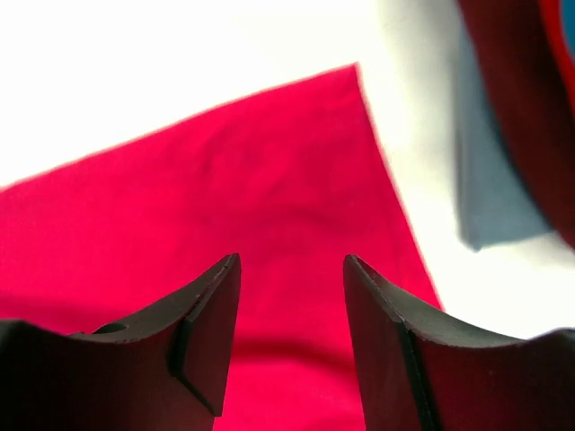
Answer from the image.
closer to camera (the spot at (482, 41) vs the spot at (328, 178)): the spot at (482, 41)
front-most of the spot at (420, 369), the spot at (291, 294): the spot at (420, 369)
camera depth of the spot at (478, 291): 0.224 metres
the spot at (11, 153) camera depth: 0.192 metres
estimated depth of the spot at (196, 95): 0.190 metres
